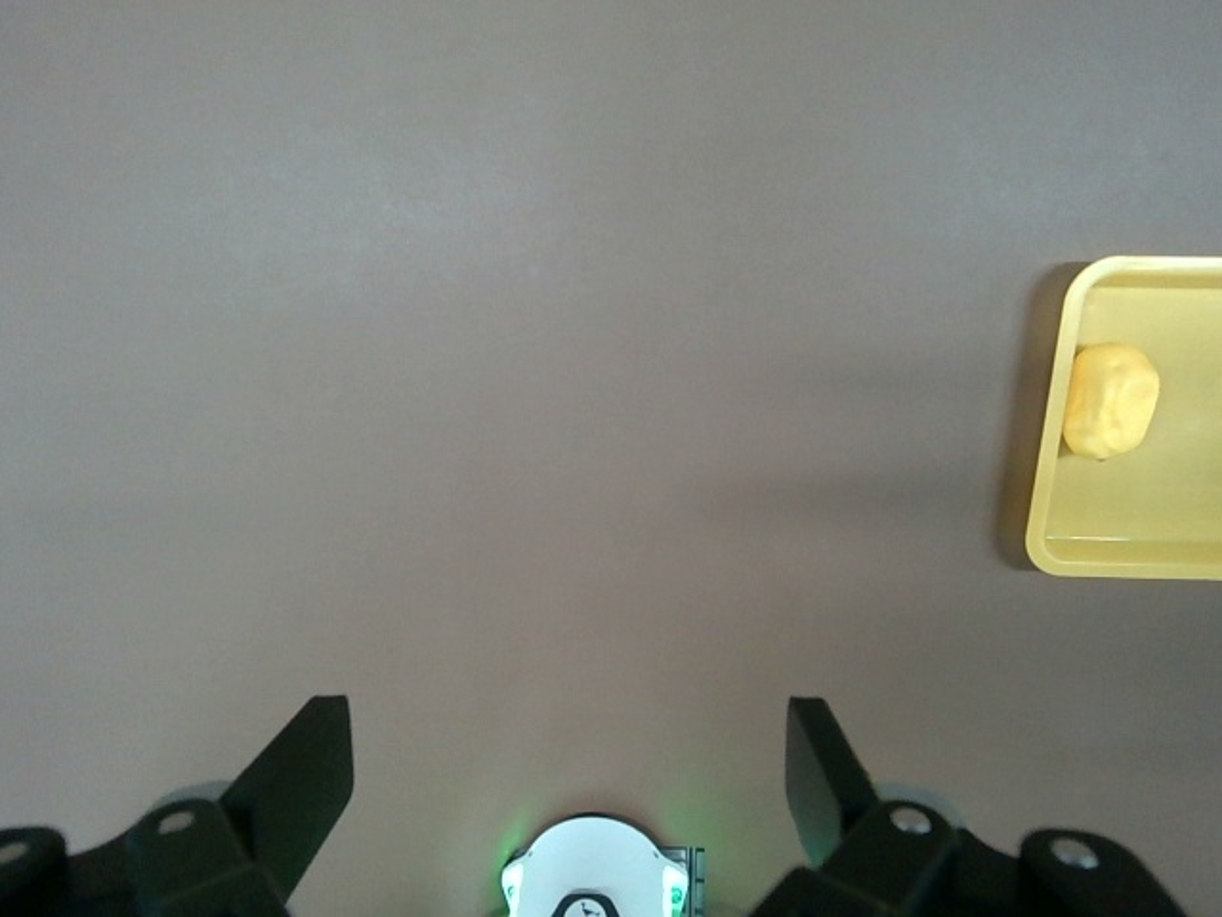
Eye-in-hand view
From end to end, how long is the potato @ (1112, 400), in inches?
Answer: about 3.6 inches
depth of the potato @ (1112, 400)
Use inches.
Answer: about 22.6 inches
